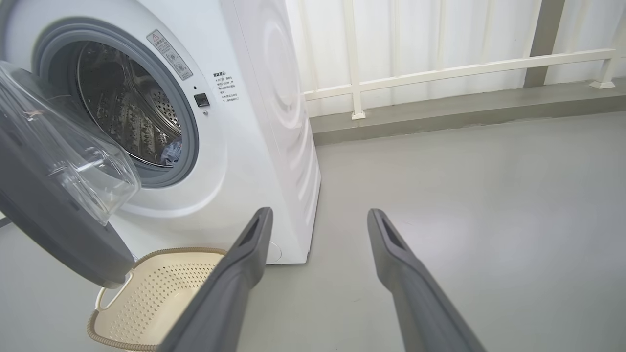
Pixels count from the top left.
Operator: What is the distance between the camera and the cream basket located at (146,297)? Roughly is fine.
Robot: It's about 56 centimeters away.
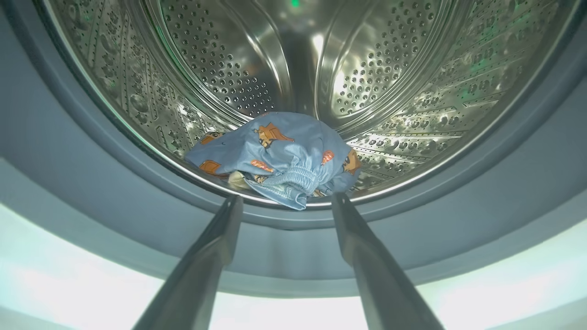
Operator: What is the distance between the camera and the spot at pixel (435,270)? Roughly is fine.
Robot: It's about 14 centimeters away.
